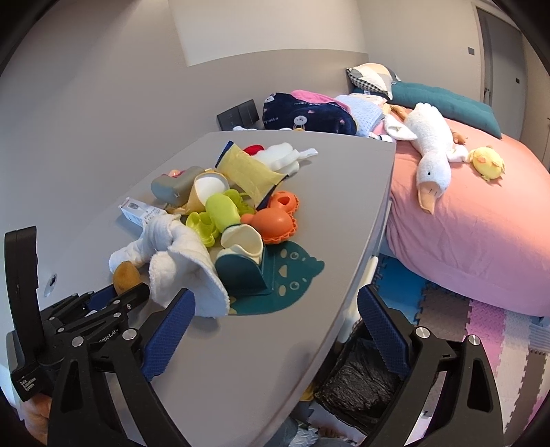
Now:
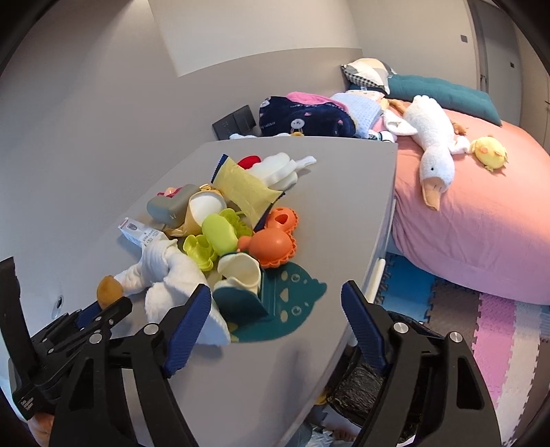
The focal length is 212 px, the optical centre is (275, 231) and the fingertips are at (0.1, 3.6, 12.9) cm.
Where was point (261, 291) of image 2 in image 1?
[261, 263]
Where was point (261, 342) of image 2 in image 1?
[258, 315]
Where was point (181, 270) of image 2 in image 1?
[185, 239]
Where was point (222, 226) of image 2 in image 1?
[226, 203]
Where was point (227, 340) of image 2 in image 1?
[226, 310]
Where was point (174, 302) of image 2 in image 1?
[177, 269]
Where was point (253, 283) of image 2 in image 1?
[256, 253]
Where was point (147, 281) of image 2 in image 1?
[149, 254]
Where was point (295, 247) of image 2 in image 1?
[296, 226]
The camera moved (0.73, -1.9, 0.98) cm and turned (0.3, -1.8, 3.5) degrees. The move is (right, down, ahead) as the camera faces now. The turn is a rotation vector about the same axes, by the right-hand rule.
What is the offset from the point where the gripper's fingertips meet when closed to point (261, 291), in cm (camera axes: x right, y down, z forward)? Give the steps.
Same point in image 1: (261, 263)
Lens distortion: small
Corrected for the turn = (261, 263) rotated by (-0.3, 1.8, -3.5) degrees = (270, 265)
Parallax in y = 265 - 291 = -26 px
Pixels from centre = 265 - 231 = 34 px
Depth = (focal length * move down - pixels from centre * move ahead) / parallax = (212 * (-1.9) - 34 * 0.98) / (-26) = (-402.8 - 33.32) / (-26) = -436.12 / (-26) = 16.8 cm
Right of the camera ≈ -1.2 cm
Down from the camera ≈ 4.9 cm
From the fingertips = (right, down, depth) - fingertips = (-1.2, 4.9, 16.8) - (0.1, 3.6, 12.9) = (-1.3, 1.3, 3.9) cm
Between the fingers? no
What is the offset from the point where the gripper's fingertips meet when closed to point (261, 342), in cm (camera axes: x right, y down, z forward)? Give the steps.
Same point in image 1: (258, 315)
Lens distortion: too large to triangulate
Depth by eye ≈ 15.1 cm
Right of the camera ≈ -1.1 cm
Down from the camera ≈ 8.8 cm
From the fingertips = (right, down, depth) - fingertips = (-1.1, 8.8, 15.1) - (0.1, 3.6, 12.9) = (-1.2, 5.2, 2.2) cm
Between the fingers? no
